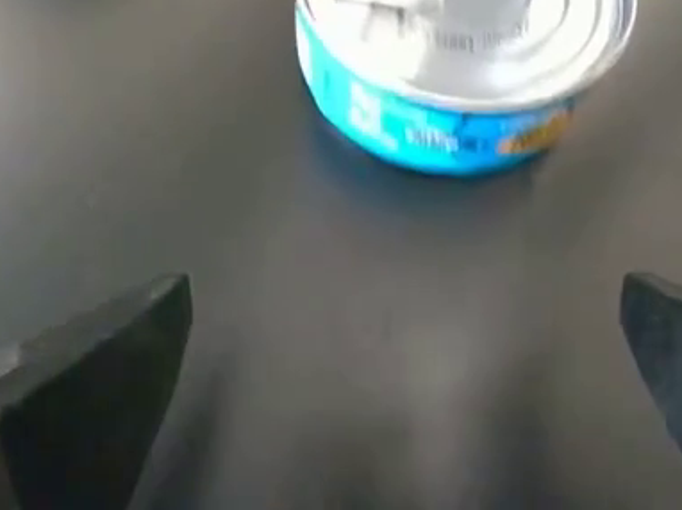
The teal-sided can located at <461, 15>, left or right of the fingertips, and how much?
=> Right 0.6 inches
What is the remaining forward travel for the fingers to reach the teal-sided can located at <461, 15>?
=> ~1.8 inches
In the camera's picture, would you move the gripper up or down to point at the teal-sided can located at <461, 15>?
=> Up
